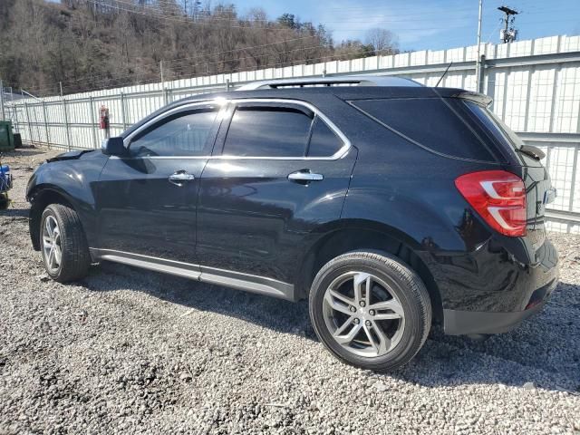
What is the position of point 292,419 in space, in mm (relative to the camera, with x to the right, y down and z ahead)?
(12, 1088, 2396)

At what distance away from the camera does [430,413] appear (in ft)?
7.98

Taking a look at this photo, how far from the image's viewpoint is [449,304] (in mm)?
2596

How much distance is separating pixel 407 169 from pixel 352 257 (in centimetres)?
64

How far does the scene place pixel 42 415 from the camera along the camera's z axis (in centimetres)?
239

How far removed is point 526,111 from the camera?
6.46 metres

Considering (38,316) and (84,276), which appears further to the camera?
(84,276)

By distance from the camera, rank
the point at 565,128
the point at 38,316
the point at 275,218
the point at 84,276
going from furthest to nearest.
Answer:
the point at 565,128
the point at 84,276
the point at 38,316
the point at 275,218

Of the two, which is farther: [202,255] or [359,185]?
[202,255]

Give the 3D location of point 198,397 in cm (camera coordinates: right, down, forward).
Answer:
(-53, 104, 257)

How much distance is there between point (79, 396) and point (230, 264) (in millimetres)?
1275

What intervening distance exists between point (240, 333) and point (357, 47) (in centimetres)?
2932

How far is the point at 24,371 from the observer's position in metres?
2.80

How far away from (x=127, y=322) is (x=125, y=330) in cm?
15

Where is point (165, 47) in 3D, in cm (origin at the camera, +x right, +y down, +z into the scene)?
(-1594, -2174, 5684)

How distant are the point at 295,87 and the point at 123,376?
7.61ft

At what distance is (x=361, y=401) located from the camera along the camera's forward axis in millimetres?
2551

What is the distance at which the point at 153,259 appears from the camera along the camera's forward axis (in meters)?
3.76

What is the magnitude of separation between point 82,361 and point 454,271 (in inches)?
95.3

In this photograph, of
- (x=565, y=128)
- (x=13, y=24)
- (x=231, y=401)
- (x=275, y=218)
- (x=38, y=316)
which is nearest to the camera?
(x=231, y=401)

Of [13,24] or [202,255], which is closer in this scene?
[202,255]

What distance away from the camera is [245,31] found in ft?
140

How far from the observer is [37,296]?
3.98 meters
